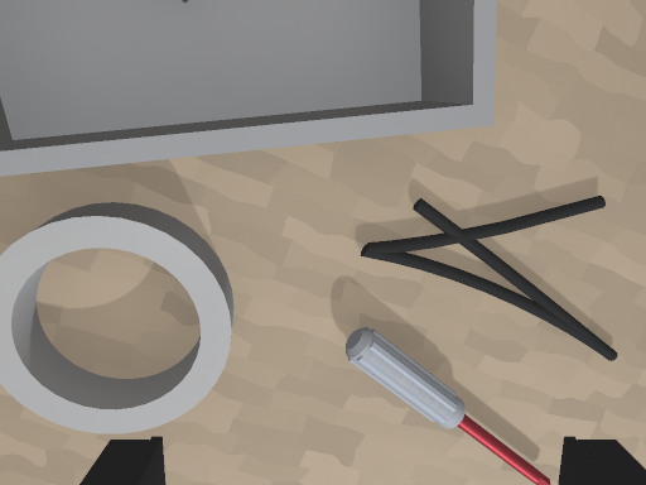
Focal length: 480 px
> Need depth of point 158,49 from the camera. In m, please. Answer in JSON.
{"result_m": 0.193}
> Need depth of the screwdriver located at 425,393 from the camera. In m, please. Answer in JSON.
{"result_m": 0.242}
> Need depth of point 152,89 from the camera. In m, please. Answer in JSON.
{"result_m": 0.197}
